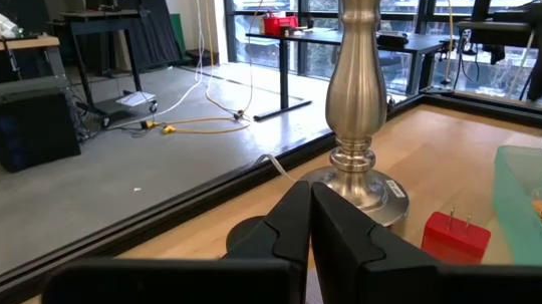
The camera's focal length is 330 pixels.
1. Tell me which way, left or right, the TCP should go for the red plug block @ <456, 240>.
Right, I think.
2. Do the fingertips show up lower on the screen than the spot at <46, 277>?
No.
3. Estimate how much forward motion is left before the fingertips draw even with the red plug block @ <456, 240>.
Roughly 12.2 cm.
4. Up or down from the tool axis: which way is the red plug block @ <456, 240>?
You'd move down.
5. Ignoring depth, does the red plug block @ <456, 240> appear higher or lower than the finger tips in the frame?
The red plug block @ <456, 240> is lower in the frame.
